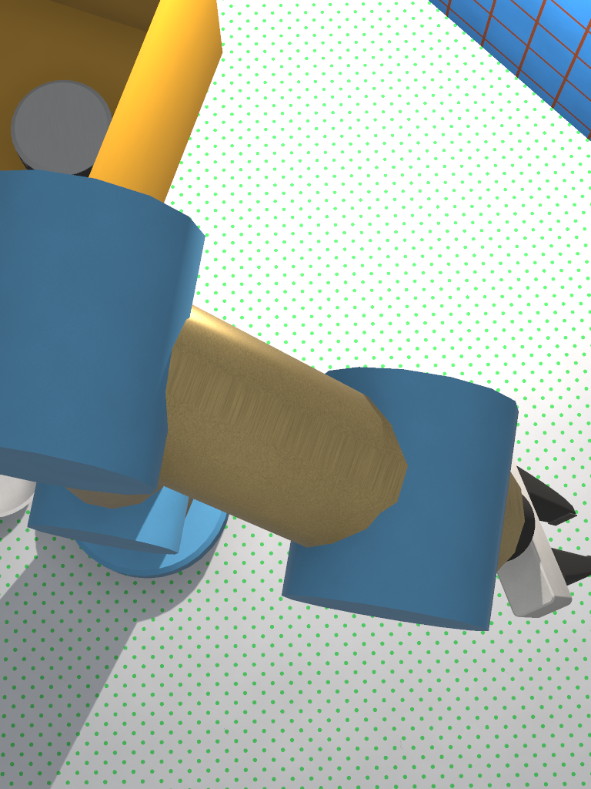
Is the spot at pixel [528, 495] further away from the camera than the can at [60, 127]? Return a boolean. false
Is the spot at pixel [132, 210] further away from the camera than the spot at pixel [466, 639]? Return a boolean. false
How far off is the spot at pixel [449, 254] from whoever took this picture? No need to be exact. 110 cm
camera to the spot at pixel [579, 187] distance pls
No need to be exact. 111 cm
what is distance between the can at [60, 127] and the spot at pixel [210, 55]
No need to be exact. 14 cm
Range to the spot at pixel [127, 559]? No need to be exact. 101 cm
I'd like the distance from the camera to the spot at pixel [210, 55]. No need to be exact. 109 cm
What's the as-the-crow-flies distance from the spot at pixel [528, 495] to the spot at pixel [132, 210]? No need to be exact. 37 cm
